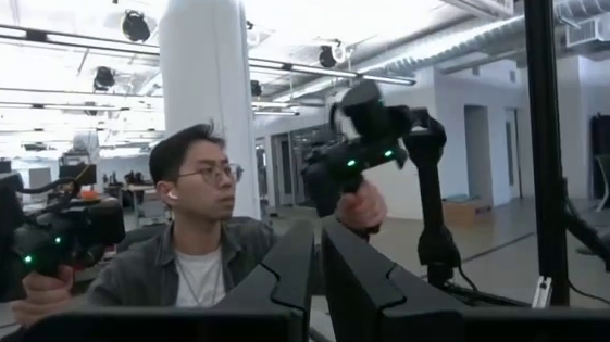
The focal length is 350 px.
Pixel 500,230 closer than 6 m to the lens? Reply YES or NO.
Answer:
YES
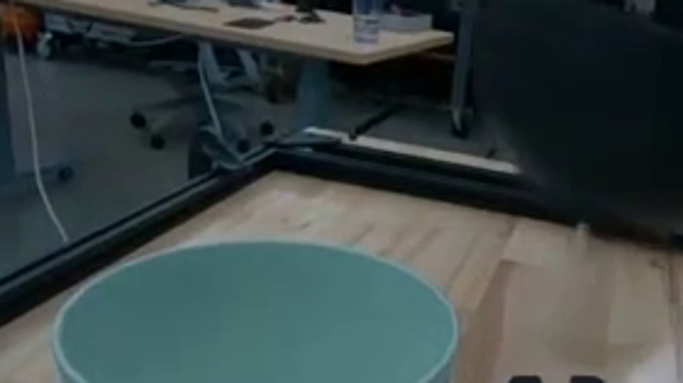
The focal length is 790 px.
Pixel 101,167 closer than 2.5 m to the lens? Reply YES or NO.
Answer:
NO
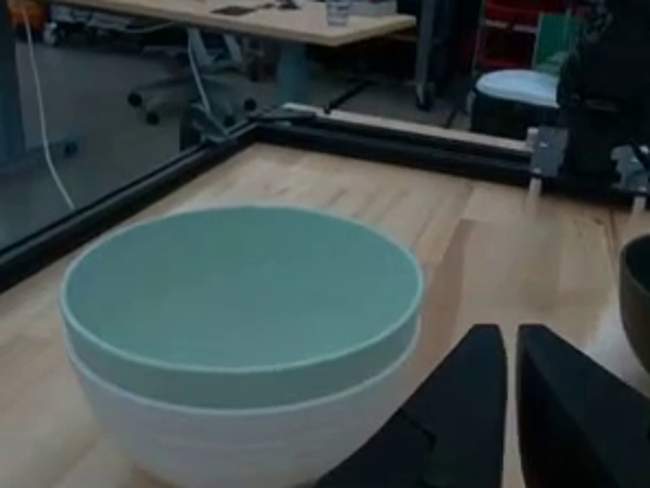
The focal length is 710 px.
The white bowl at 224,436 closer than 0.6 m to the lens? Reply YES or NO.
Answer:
YES
